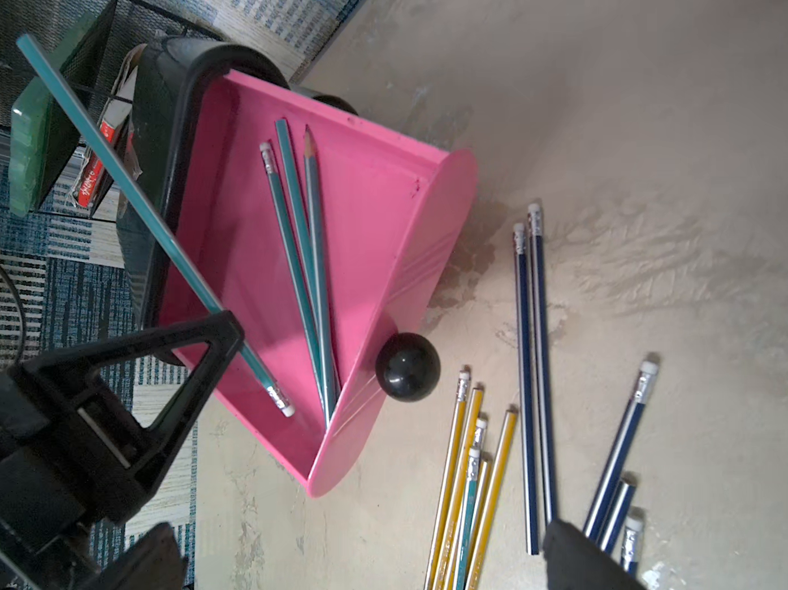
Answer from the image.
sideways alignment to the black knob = Right: 2.0cm
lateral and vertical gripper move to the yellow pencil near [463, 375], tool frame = Right: 7.1cm and down: 6.0cm
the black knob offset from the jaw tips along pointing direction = 8.7cm
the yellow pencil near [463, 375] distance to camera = 27.2cm
